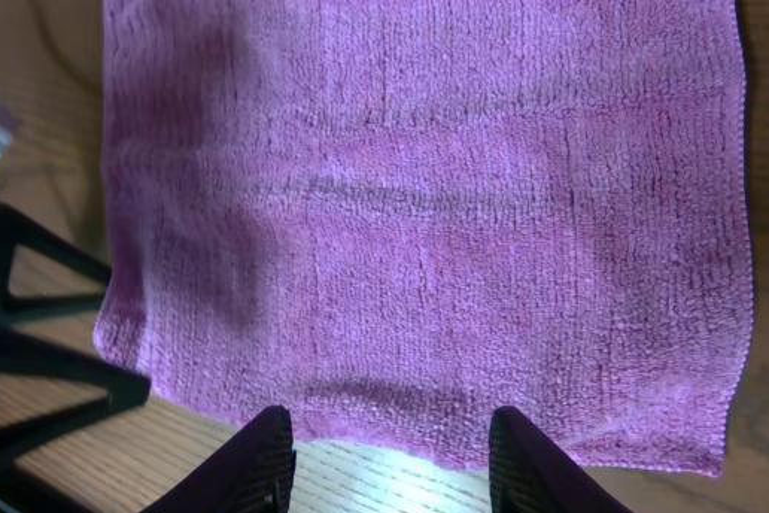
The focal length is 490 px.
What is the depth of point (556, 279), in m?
0.195
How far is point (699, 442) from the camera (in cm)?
17.7
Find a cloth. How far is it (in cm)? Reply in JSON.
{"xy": [429, 236], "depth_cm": 21.3}
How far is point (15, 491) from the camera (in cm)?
30.5
